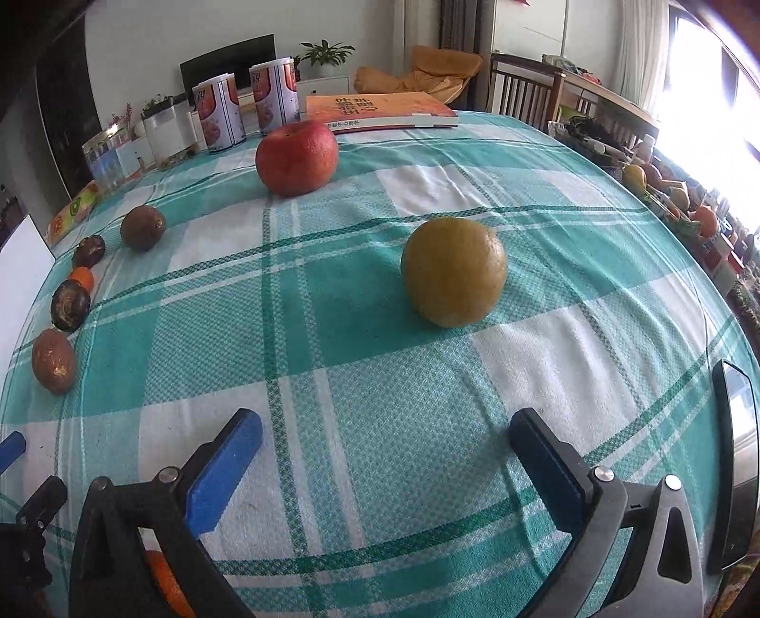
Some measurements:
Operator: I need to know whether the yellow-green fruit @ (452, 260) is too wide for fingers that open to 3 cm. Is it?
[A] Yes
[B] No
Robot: [A] Yes
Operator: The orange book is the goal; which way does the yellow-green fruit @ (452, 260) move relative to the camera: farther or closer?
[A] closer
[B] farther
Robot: [B] farther
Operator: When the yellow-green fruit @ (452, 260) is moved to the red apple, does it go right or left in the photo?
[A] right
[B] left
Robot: [B] left
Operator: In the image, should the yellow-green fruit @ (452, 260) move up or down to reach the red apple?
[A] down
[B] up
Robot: [B] up
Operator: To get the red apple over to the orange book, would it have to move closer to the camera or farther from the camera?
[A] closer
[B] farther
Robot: [B] farther
